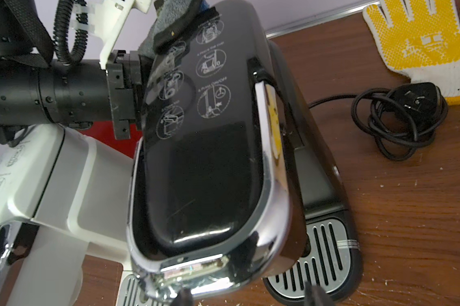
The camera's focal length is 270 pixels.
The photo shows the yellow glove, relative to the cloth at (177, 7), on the right.
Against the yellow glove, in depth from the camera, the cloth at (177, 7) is closer.
